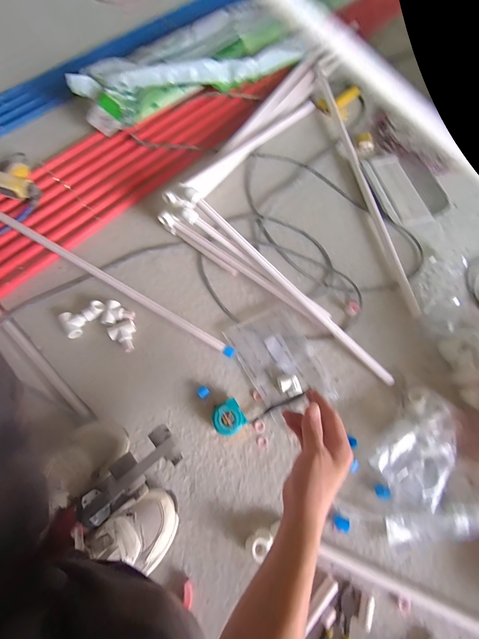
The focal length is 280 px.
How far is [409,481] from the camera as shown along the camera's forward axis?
49.9 cm

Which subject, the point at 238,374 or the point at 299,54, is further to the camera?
the point at 299,54

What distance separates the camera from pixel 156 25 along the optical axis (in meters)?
1.02

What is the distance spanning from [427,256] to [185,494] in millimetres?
796

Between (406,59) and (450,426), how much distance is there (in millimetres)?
1353

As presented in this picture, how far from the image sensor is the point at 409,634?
46.6 cm

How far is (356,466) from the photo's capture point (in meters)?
0.54

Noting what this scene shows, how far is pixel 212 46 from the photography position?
885 millimetres

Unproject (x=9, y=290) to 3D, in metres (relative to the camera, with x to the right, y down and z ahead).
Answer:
(-0.536, -0.068, 0.647)

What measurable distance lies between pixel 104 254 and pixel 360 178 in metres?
0.74

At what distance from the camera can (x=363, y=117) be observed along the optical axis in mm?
891

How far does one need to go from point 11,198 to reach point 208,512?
2.900ft

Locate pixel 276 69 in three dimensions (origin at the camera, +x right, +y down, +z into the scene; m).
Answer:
(0.120, -0.800, 0.888)

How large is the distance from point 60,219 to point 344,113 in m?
0.92

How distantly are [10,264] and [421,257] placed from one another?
3.363ft

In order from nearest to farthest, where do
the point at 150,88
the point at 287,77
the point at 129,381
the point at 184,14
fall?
the point at 129,381 → the point at 150,88 → the point at 287,77 → the point at 184,14

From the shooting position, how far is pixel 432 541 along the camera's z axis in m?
0.50

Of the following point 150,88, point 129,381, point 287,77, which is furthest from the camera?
point 287,77

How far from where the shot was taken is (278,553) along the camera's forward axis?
31.7 cm

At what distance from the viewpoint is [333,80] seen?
3.157ft

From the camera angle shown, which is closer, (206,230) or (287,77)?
(206,230)

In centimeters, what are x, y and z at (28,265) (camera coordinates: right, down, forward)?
(-50.7, -13.0, 66.6)

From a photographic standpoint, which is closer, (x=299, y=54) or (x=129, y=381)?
(x=129, y=381)
